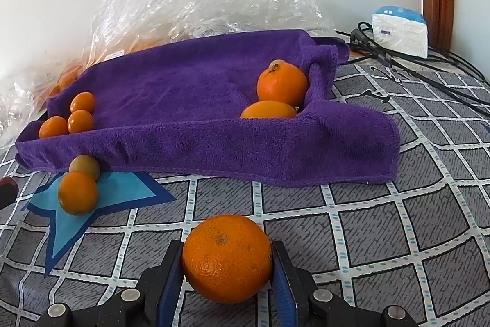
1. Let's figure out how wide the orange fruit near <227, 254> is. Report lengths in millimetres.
38 mm
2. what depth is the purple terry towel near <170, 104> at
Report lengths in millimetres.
248 mm
